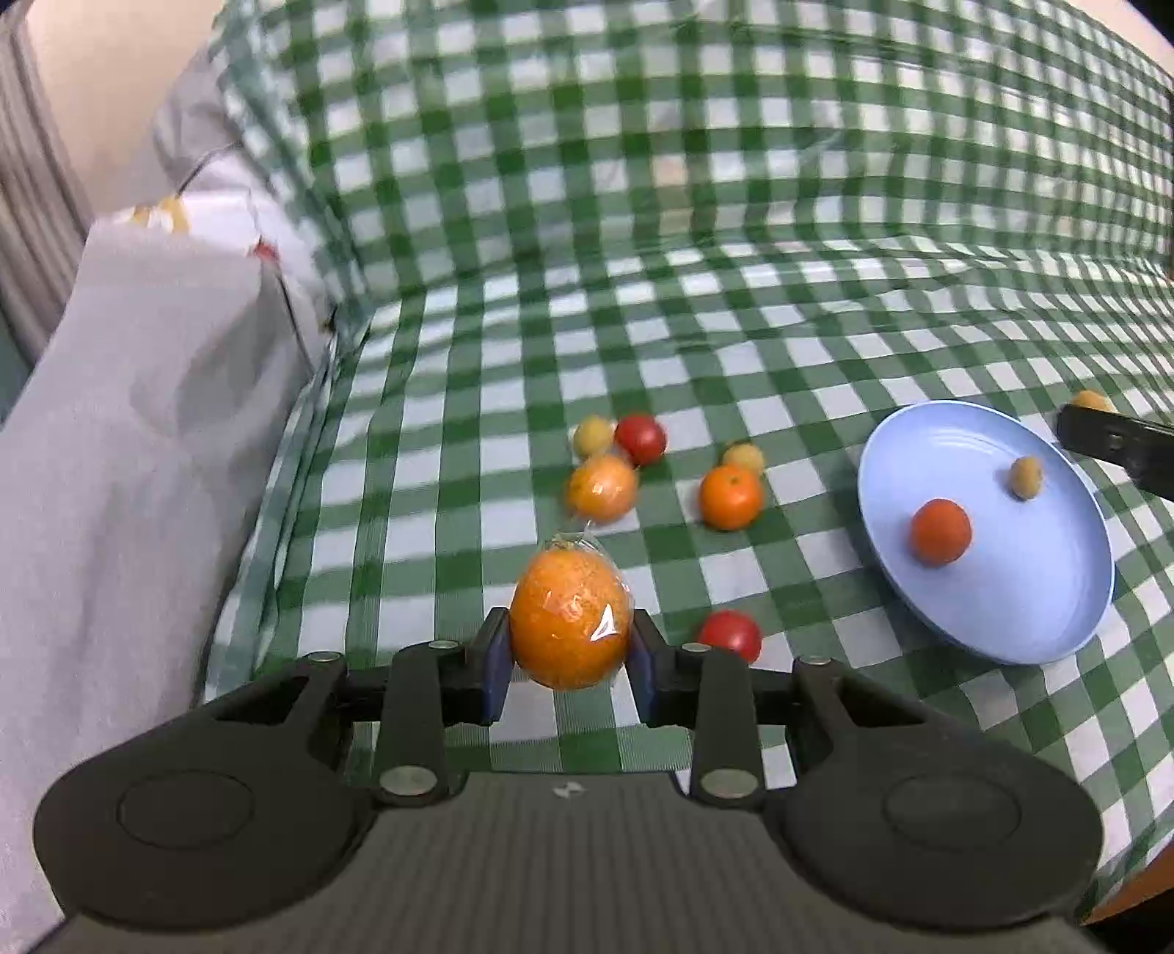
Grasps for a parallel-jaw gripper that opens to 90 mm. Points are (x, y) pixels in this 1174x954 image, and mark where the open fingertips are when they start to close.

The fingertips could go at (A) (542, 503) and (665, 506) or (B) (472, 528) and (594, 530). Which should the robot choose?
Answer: A

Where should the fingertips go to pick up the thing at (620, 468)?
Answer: [[553, 506], [653, 492]]

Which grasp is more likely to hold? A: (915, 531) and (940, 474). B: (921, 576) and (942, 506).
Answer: B

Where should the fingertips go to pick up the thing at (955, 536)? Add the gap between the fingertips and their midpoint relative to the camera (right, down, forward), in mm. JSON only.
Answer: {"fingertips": [[898, 564], [977, 534]], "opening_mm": 68, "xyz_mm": [217, 34, 267]}

